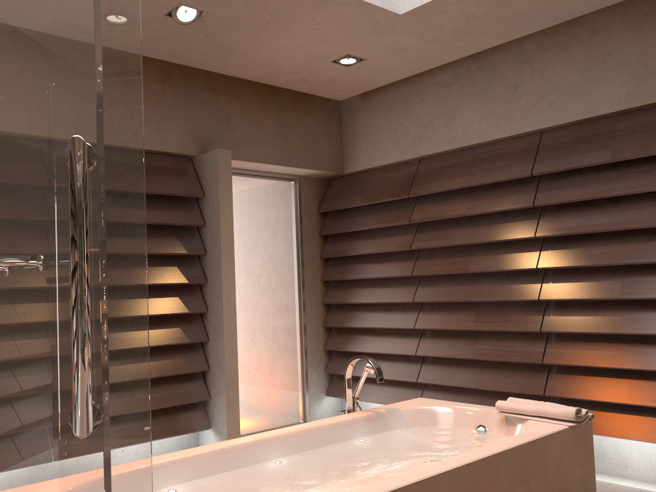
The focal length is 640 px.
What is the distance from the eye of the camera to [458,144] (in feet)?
14.5

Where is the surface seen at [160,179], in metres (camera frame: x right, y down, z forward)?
(-1.07, -0.43, 4.12)

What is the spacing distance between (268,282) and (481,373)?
5.76 feet

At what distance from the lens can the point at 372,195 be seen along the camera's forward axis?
495 centimetres

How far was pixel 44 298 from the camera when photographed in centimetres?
90

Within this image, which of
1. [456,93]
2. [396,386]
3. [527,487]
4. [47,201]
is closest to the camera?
[47,201]

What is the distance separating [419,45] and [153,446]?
2978 mm

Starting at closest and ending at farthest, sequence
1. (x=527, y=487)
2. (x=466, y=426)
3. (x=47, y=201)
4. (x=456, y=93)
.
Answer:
(x=47, y=201) → (x=527, y=487) → (x=466, y=426) → (x=456, y=93)

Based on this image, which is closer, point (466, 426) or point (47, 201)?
point (47, 201)

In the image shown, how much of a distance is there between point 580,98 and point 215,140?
7.71 ft

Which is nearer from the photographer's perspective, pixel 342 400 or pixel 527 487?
pixel 527 487

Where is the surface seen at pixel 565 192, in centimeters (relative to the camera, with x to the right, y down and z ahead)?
(139, -32, 378)

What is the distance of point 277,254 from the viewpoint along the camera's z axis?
5089 mm

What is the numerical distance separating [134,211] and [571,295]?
327 cm

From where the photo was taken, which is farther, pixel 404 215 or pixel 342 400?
pixel 342 400

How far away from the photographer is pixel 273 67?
13.6 feet

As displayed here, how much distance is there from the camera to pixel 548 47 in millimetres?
3930

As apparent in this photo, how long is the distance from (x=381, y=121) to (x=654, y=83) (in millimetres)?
2002

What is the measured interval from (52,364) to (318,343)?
442cm

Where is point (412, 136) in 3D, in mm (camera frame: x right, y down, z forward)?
(619, -802, 4721)

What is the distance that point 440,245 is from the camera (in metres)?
4.42

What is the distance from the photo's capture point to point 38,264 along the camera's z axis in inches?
35.6

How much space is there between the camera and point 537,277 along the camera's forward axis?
3955mm
